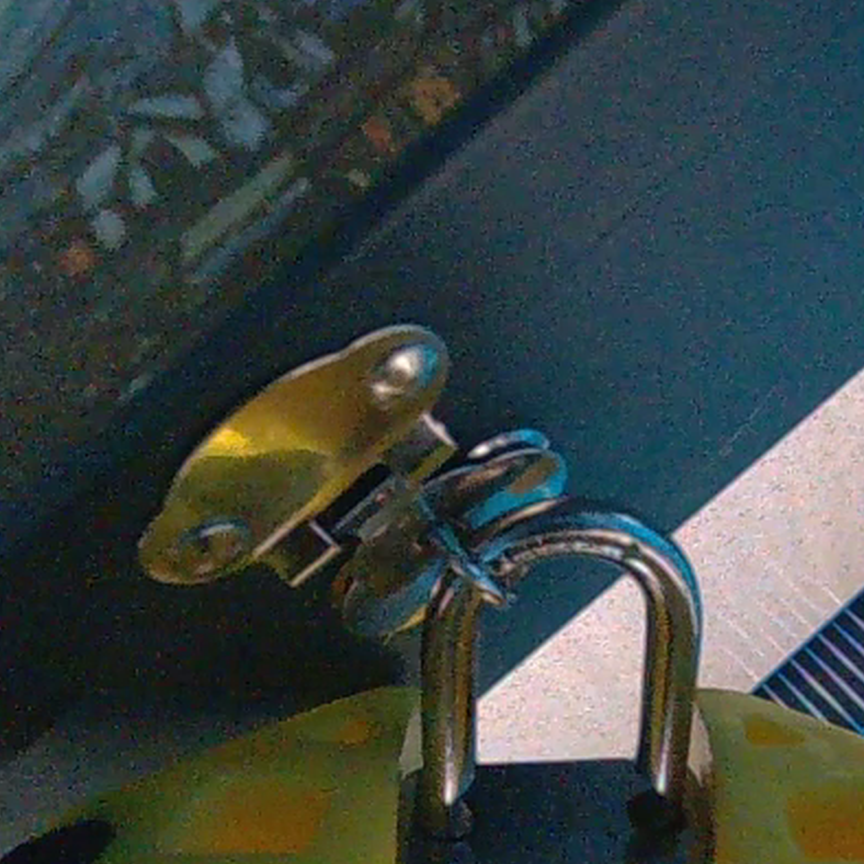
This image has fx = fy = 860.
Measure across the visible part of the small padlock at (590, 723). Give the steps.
Actual span ≈ 2.4 cm
Opposite edges: (422, 723), (691, 723)
Apparent span = 691 - 422 = 269 px
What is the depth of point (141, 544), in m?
0.06
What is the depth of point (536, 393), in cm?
7.6
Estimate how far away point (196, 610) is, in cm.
7.0
